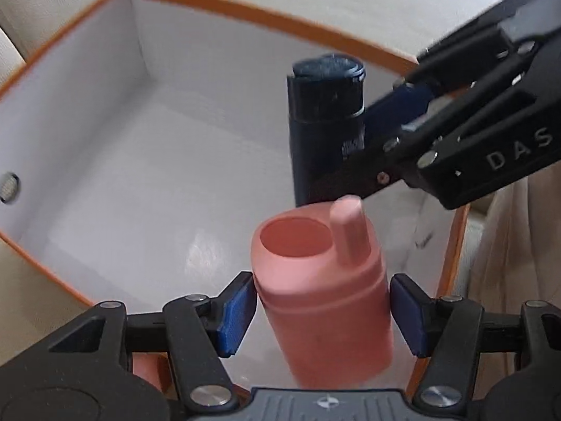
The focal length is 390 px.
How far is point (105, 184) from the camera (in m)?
0.29
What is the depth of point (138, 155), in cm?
30.8
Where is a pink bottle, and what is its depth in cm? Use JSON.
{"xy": [325, 300], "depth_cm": 11.6}
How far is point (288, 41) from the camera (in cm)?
26.4
